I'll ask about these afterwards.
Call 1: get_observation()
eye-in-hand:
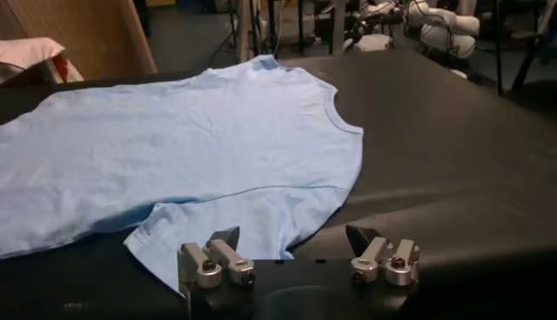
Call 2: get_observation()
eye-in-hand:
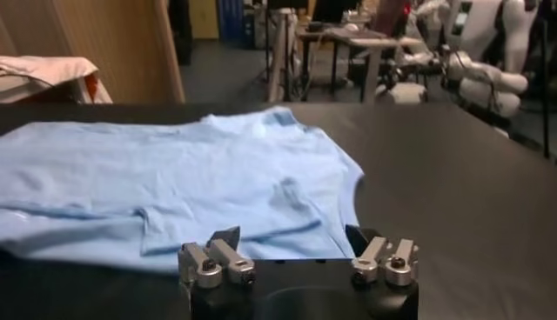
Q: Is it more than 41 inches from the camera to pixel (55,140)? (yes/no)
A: no
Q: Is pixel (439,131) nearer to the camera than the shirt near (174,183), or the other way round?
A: Should be the shirt near (174,183).
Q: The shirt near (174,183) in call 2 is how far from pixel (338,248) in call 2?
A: roughly 8.4 inches
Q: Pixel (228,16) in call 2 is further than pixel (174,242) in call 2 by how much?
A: Roughly 230.2 inches.
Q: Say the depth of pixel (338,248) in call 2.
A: 10.9 inches from the camera.
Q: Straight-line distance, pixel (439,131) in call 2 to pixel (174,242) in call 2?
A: 17.7 inches
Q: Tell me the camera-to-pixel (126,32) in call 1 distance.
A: About 71.8 inches.
